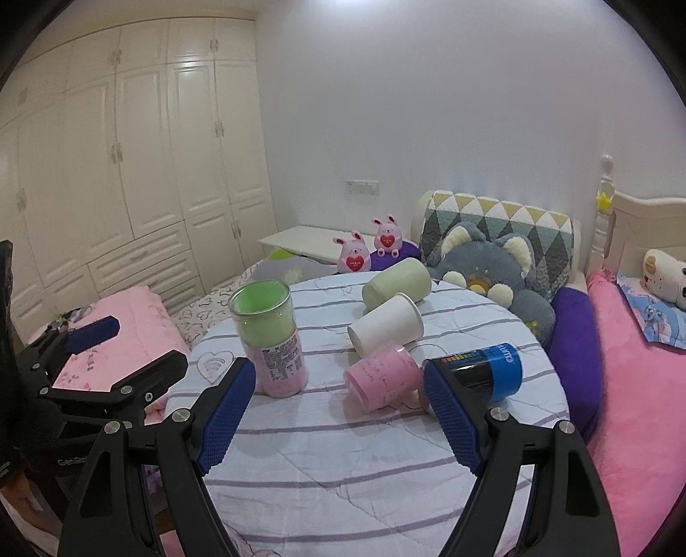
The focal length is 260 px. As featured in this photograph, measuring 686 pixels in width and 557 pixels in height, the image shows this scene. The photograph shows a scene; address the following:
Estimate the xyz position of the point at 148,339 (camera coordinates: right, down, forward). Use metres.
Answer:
(-0.686, 0.167, 0.767)

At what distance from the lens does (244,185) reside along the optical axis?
190.6 cm

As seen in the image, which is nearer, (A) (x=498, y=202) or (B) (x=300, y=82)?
(A) (x=498, y=202)

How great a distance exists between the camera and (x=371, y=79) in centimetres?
109.3

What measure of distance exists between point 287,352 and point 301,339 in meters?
0.130

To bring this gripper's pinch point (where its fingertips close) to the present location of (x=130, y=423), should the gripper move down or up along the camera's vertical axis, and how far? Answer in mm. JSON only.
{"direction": "down", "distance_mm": 19}

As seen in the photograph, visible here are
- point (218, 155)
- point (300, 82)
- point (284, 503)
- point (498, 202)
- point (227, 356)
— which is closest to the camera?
point (284, 503)

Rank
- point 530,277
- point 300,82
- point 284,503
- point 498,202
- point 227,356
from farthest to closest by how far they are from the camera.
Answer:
1. point 300,82
2. point 498,202
3. point 530,277
4. point 227,356
5. point 284,503

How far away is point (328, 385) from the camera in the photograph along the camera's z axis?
1.061 feet

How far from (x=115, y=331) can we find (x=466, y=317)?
48.3 centimetres

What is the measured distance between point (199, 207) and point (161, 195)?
0.316 metres

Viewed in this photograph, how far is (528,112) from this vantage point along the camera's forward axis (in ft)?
2.279

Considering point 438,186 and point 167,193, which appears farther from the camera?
point 167,193

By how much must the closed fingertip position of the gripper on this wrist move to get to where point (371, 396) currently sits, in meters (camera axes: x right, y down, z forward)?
(0.033, 0.070, 0.129)

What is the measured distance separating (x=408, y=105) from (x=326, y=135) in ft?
2.014

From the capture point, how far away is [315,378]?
0.336m

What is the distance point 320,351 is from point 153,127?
1.924 meters

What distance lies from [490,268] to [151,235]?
196.5 cm

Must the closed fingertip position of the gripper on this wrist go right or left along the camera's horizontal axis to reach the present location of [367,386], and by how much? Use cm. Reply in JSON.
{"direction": "right", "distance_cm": 2.8}

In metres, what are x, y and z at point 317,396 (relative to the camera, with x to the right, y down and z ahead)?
(-0.026, 0.127, 0.309)

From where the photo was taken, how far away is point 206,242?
5.959ft

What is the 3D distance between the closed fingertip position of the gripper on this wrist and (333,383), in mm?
212

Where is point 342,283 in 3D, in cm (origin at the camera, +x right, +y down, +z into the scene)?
(0.9, -2.1, 56.1)

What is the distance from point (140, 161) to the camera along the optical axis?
1235 mm

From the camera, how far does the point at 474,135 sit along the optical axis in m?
0.928

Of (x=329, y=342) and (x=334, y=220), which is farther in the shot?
(x=334, y=220)

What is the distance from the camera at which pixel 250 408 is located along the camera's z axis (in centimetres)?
29.3
